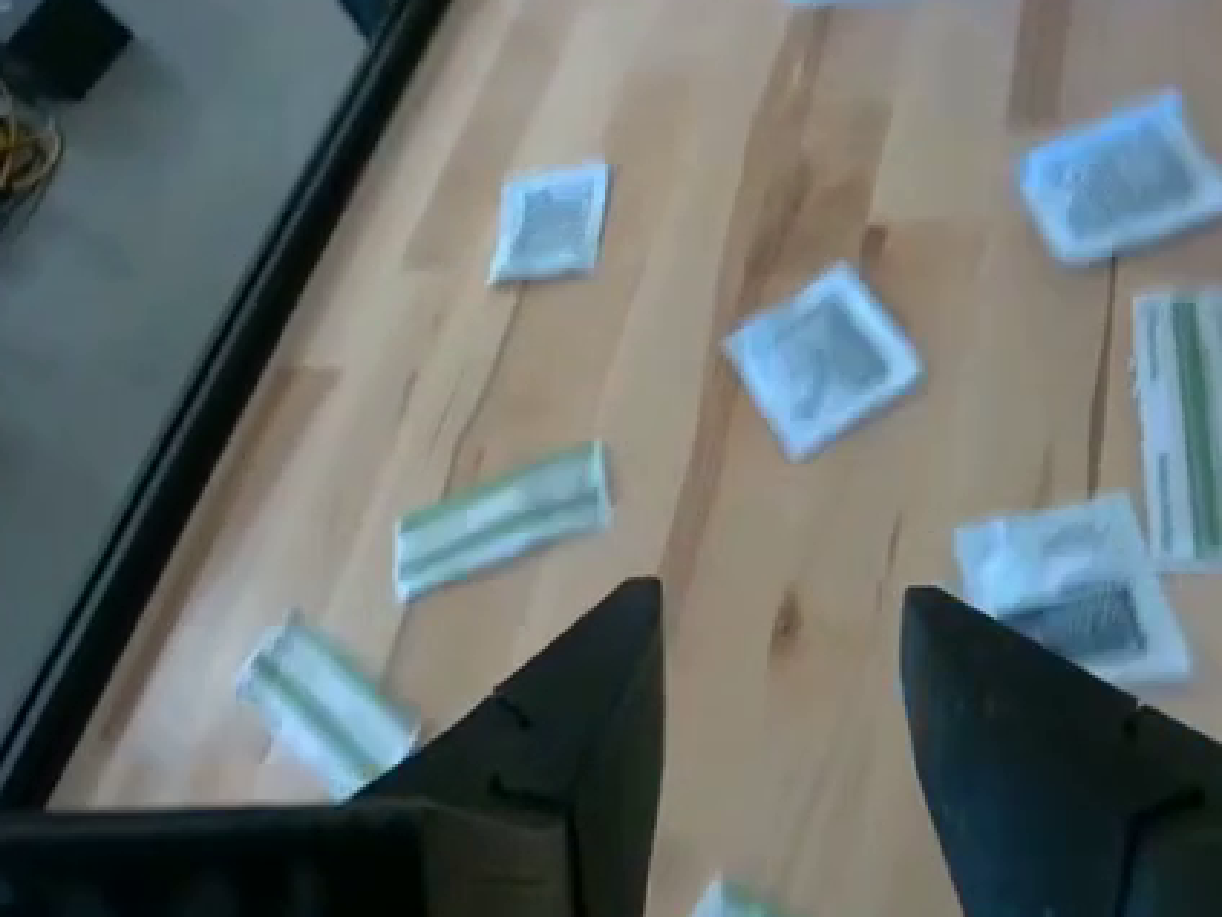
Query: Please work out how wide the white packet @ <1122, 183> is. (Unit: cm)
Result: 5.8
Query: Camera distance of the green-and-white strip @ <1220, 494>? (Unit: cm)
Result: 25.6
